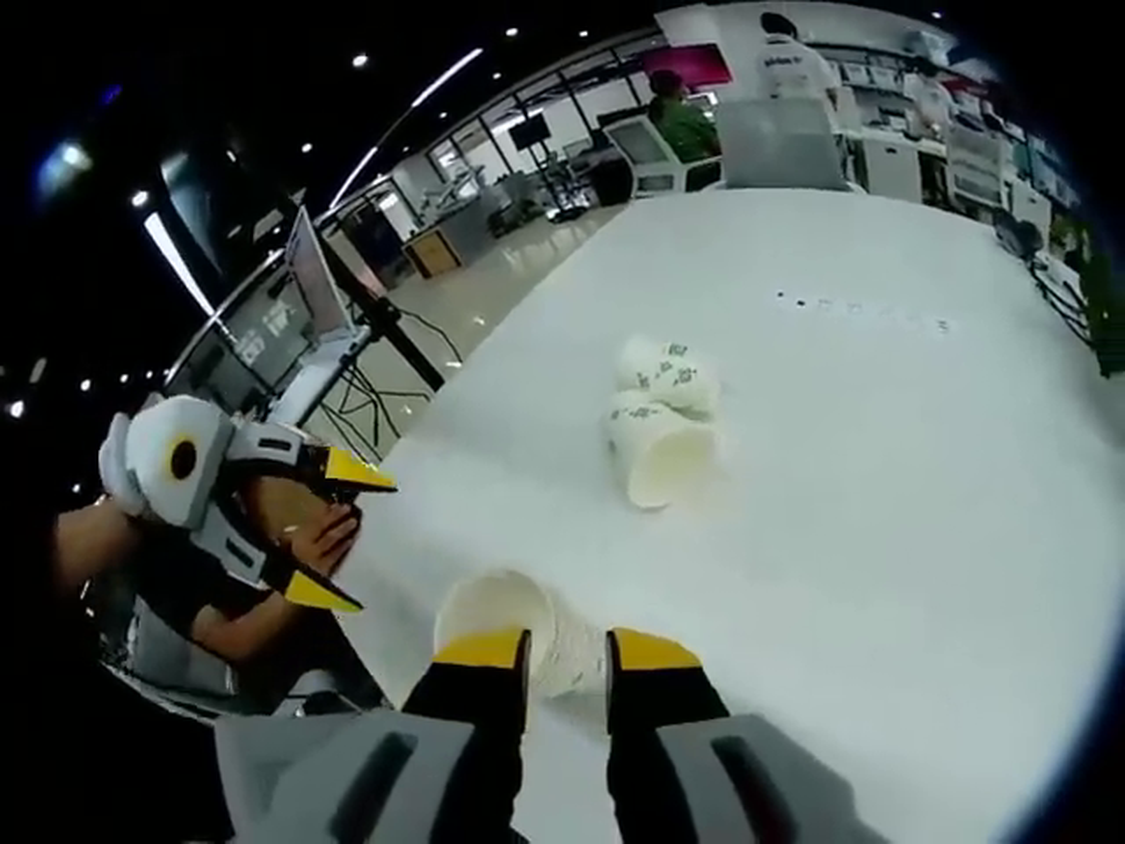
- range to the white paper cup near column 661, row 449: 26.7 centimeters.
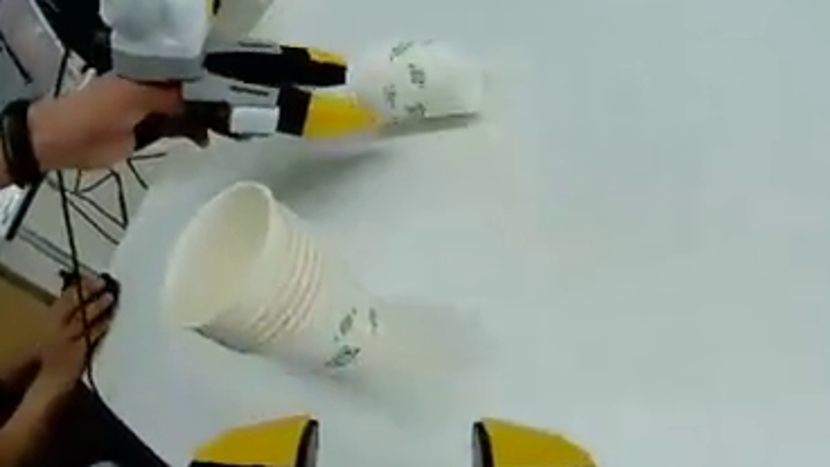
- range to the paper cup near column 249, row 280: 19.1 centimeters.
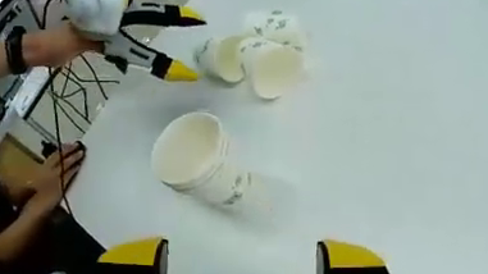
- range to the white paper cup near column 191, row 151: 23.7 centimeters.
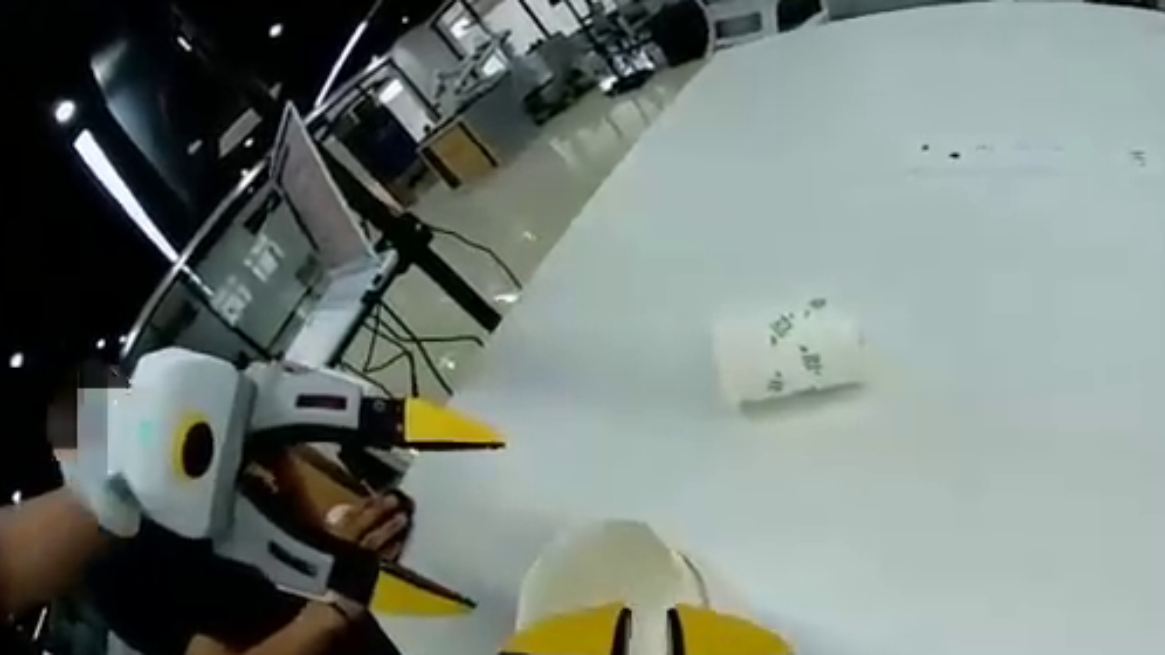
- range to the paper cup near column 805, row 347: 27.1 centimeters.
